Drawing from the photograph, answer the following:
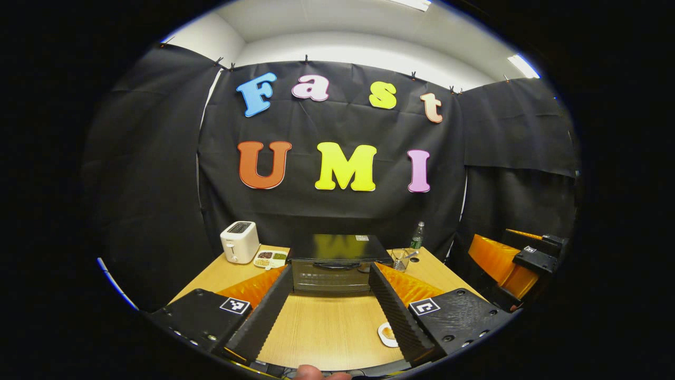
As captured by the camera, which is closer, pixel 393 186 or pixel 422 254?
pixel 422 254

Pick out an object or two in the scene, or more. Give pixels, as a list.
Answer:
- wooden table [327, 327]

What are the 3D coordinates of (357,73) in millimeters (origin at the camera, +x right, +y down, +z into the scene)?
(139, -917, 847)

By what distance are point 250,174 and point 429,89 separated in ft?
4.627

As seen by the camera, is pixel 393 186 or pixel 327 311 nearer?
pixel 327 311

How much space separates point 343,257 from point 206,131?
38.44 inches

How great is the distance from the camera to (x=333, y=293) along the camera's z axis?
476 millimetres

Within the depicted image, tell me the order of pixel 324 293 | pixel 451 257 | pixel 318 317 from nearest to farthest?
pixel 318 317
pixel 324 293
pixel 451 257

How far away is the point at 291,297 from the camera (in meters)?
0.446

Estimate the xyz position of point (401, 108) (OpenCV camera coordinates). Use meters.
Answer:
(0.415, -0.623, 0.898)

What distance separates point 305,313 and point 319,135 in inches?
36.14

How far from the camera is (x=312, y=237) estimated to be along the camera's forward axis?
0.578 metres

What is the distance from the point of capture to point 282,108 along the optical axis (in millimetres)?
821

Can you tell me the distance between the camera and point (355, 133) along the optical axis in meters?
0.902

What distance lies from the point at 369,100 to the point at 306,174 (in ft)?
2.131

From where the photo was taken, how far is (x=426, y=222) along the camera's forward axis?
0.949 m

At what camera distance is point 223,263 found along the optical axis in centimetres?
54.9

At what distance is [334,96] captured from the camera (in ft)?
2.798
